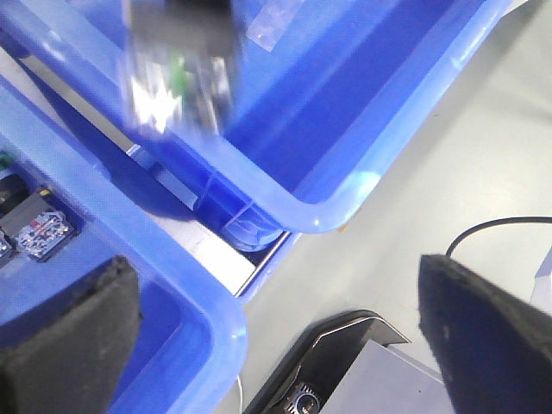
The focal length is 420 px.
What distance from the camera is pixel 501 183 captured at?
128.2cm

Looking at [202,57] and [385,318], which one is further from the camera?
[385,318]

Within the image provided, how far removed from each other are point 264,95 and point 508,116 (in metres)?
1.227

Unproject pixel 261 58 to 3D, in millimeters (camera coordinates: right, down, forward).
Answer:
(-14, -123, 399)

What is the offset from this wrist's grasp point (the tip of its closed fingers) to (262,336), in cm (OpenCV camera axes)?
(-3.3, 31.7, 89.9)

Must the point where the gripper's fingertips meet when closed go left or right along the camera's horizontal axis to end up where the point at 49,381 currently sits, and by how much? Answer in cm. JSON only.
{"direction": "left", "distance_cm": 3.8}

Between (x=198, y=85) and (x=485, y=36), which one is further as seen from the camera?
(x=485, y=36)

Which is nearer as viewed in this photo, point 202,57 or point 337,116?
point 202,57

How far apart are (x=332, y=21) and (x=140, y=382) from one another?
0.368 meters

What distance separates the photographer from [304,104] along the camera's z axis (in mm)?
405

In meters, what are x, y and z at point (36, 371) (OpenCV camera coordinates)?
(-0.039, 0.029, 0.069)

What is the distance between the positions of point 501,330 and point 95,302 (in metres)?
0.080

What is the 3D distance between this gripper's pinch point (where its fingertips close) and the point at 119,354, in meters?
0.040

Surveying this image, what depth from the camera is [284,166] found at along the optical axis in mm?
384

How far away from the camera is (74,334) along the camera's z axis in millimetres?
83

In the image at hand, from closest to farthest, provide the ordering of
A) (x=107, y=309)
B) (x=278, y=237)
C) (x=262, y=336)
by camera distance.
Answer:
(x=107, y=309), (x=278, y=237), (x=262, y=336)

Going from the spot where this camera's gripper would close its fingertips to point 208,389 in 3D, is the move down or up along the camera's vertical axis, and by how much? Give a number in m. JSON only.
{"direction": "down", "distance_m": 0.051}

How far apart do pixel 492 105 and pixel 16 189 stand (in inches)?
55.18

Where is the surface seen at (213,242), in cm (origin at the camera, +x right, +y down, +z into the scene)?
(-4.9, 4.1, 33.2)

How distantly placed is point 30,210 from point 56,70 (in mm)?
117

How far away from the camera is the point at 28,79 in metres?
0.336

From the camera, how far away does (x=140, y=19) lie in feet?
0.614

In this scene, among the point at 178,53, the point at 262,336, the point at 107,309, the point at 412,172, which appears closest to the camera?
the point at 107,309

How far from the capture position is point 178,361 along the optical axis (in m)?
0.242

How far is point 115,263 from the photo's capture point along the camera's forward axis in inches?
4.17

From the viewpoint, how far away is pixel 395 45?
44.9 cm

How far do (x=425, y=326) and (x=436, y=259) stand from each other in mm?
19
